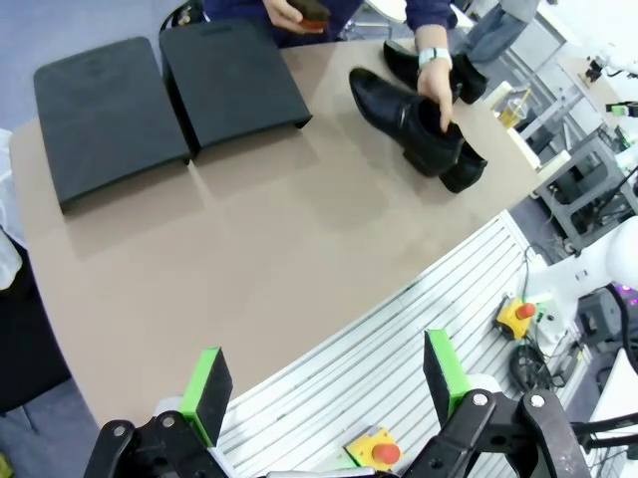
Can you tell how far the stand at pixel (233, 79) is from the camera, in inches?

22 inches

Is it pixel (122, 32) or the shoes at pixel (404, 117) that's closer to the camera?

the shoes at pixel (404, 117)

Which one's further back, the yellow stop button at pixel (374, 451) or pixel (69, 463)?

pixel (69, 463)

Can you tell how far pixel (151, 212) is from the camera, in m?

0.51 meters

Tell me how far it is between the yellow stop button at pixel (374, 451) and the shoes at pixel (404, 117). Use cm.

56 centimeters

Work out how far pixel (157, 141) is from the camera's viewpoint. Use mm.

483 millimeters

